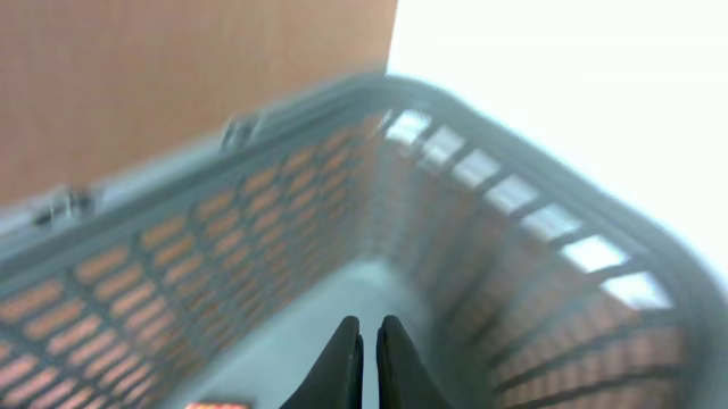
**What's the distance from my viewpoint to the surface at (x=481, y=59)?**
That's 0.501 metres.

**The surface at (x=623, y=24): less than 0.6 metres from camera?**
yes

**Give me the range from the camera to the surface at (x=90, y=241).**
Roughly 0.210 metres from the viewpoint.

**Range to the surface at (x=404, y=213)?**
I'd say 0.393 metres.

